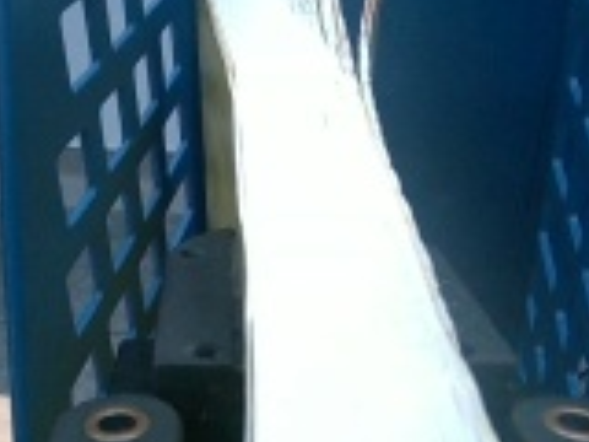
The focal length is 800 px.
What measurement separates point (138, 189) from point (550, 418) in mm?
97

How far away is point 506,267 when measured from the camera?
0.689 feet

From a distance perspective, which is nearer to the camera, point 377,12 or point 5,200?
point 5,200

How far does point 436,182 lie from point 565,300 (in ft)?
0.18

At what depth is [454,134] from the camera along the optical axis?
0.20 meters

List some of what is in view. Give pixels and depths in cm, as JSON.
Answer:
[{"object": "perforated rack wall", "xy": [97, 86], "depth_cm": 12.9}]

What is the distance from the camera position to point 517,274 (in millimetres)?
210

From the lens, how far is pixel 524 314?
0.644 feet

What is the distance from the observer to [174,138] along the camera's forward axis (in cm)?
17.6

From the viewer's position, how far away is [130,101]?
0.14 m

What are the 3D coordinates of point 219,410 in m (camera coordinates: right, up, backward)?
(-0.008, -0.019, -0.080)

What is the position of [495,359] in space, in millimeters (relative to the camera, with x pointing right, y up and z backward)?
(20, -14, -84)

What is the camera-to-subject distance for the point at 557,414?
0.07m

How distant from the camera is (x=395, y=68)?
7.46 inches

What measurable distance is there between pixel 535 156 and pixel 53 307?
0.400 feet

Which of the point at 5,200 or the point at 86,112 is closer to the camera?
the point at 5,200

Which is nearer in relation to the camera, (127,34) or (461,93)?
(127,34)
